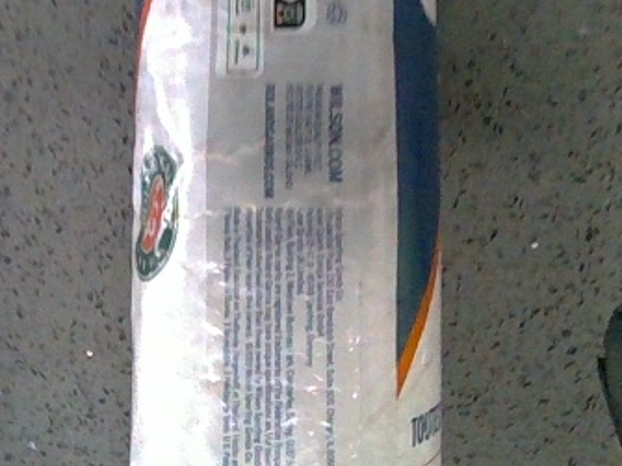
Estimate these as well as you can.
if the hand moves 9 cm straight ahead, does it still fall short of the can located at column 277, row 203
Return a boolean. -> False
